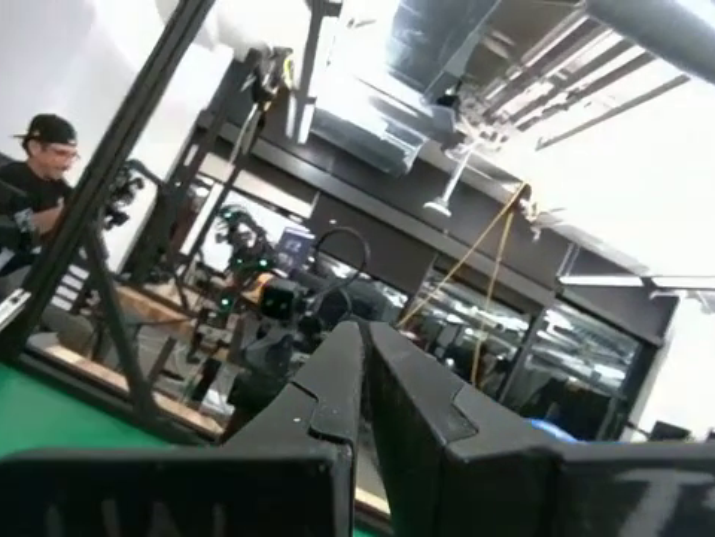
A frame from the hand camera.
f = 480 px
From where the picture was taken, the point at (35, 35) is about 306.4 cm away.
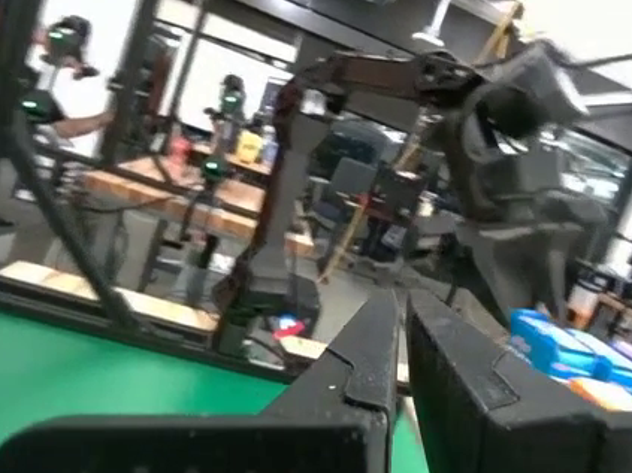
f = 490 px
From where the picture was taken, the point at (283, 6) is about 436.1 cm away.
